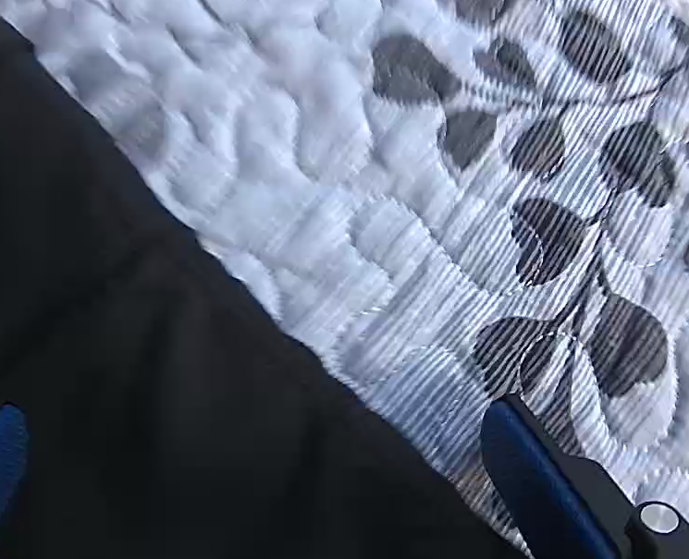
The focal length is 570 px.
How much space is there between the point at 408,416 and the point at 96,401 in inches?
2.84

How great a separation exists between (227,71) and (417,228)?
0.218 feet

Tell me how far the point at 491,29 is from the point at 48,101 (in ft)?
0.426

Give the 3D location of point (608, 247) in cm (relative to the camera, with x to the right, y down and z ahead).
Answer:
(5.8, -0.6, 11.3)

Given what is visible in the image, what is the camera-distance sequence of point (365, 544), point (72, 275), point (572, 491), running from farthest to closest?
point (72, 275) > point (365, 544) > point (572, 491)

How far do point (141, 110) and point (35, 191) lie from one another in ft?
0.127

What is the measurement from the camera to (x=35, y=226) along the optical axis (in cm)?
13.8

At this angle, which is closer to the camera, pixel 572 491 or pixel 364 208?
pixel 572 491

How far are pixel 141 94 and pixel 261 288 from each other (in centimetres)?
6.7

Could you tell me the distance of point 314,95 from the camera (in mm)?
134

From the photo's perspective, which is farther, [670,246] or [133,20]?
[133,20]

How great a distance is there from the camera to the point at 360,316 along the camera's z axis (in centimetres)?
12.0

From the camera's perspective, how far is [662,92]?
0.118 m

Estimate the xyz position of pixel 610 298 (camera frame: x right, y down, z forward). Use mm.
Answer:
(57, 5, 111)

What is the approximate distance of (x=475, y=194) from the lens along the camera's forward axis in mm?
122

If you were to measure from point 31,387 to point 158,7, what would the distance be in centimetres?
11.7

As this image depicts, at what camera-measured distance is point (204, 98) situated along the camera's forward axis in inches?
5.50

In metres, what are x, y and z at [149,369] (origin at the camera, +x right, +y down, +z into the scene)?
(-0.044, 0.021, 0.124)

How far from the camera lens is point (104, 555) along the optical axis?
4.39 inches

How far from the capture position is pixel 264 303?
125mm

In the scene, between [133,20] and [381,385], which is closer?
[381,385]

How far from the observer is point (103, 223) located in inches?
5.35

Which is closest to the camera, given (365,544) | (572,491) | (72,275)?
(572,491)
